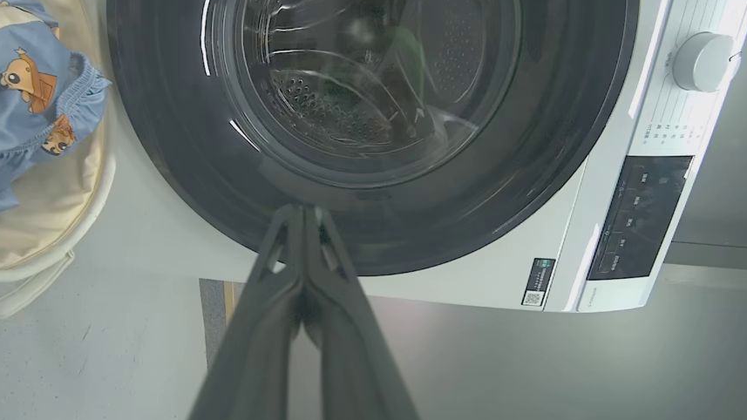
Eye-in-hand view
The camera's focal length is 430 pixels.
Straight-line distance, the round knob at pixel (702, 57) to the washing machine at pixel (424, 44): twenty-six centimetres.
The real width of the round knob at pixel (702, 57) is roughly five centimetres.
Along the camera's viewing axis, the round knob at pixel (702, 57) is thirty-nine centimetres out.
In camera coordinates, the washing machine at pixel (424, 44) has a depth of forty-four centimetres.
